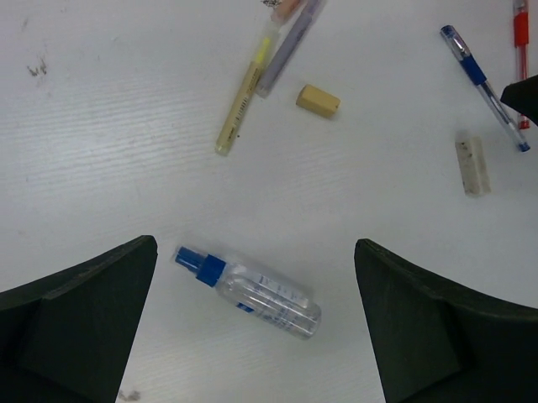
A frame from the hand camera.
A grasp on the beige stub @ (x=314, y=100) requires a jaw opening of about 1.9 centimetres.
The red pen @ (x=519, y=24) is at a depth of 32.2 centimetres.
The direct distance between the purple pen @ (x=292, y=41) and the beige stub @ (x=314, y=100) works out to 5.9 centimetres.
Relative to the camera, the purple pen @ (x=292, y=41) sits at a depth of 28.2 centimetres.
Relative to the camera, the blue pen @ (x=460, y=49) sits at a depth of 30.8 centimetres.
